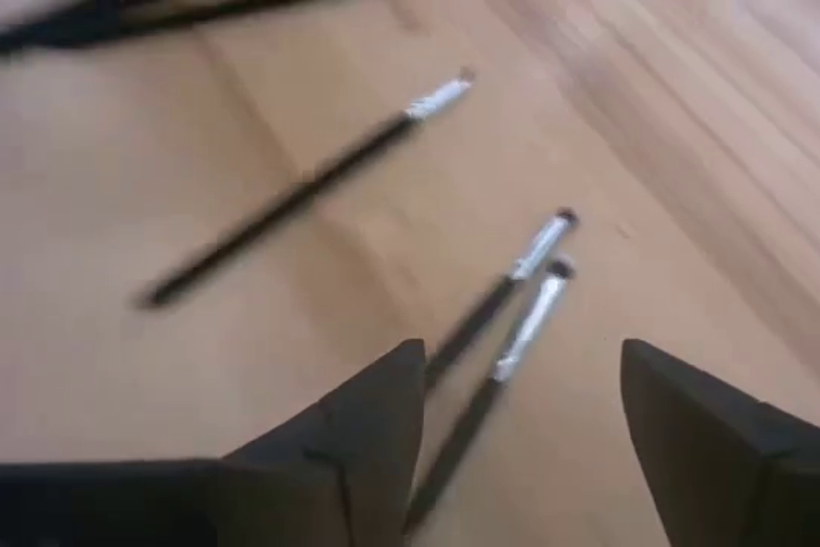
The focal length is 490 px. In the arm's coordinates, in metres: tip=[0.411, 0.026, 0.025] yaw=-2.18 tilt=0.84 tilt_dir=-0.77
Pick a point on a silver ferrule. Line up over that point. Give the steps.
Silver ferrule: pixel (530, 324)
Going straight down, the gripper lands at: (494, 397)
Gap right in the image ≈ 0.012 m
Gap up in the image ≈ 0.023 m
Image right, in the arm's axes = (cos(yaw), sin(yaw)) = (cos(-2.18), sin(-2.18)) = (-0.572, -0.820)
Image up, in the arm's axes = (-sin(yaw), cos(yaw)) = (0.820, -0.572)
Move = gap right × image right + gap up × image up = 0.012 × (-0.572, -0.820) + 0.023 × (0.820, -0.572) = (0.012, -0.023) m
Target = tip + move = (0.411, 0.026) + (0.012, -0.023) = (0.423, 0.003) m
Length of the move = √(0.012² + (-0.023)²) = 0.026 m
Lined up already (within 0.02 m)? 0.026 ≥ 0.02, so no
